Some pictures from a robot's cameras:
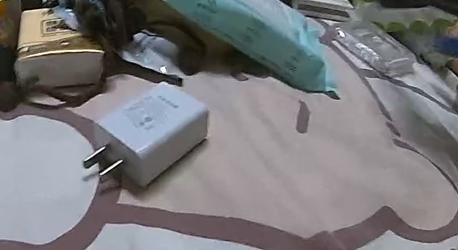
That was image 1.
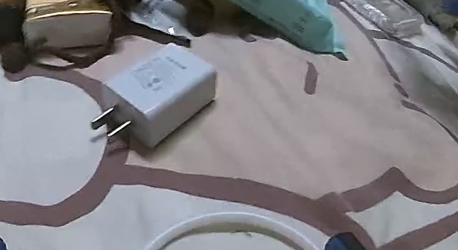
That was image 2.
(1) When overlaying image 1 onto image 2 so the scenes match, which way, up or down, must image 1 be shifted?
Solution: up
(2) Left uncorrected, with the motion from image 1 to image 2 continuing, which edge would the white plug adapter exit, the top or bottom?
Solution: top
